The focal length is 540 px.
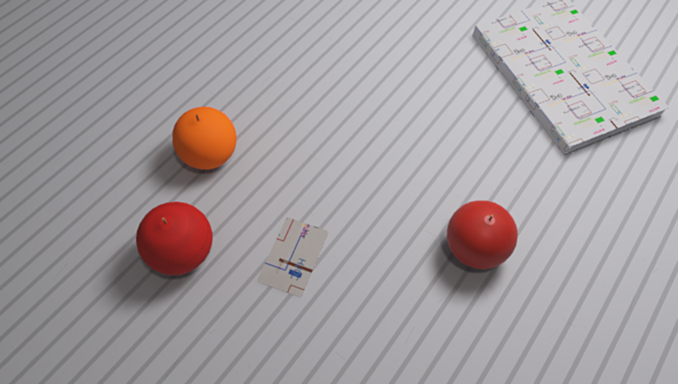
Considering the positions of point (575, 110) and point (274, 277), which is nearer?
point (274, 277)

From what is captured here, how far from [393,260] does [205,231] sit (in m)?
0.21

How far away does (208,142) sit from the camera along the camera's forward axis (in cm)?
61.9

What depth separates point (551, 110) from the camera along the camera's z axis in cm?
69.8

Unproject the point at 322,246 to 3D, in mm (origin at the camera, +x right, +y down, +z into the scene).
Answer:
(-19, 63, 621)

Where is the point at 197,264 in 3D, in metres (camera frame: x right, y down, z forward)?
(-0.151, 0.077, 0.574)

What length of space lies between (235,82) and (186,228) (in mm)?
267

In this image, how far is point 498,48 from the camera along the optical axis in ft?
2.47

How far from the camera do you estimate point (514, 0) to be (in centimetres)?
83.0

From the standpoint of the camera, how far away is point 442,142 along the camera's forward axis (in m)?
0.70

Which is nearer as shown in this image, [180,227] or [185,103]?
[180,227]

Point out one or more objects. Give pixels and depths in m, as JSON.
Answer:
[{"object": "card", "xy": [293, 257], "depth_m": 0.614}, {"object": "book", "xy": [568, 74], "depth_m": 0.729}]

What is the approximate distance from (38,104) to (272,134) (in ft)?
1.05

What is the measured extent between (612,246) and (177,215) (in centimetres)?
49.1

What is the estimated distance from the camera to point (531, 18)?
2.566ft

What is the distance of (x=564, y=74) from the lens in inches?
28.72

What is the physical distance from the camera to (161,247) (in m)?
0.55

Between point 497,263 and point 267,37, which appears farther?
point 267,37
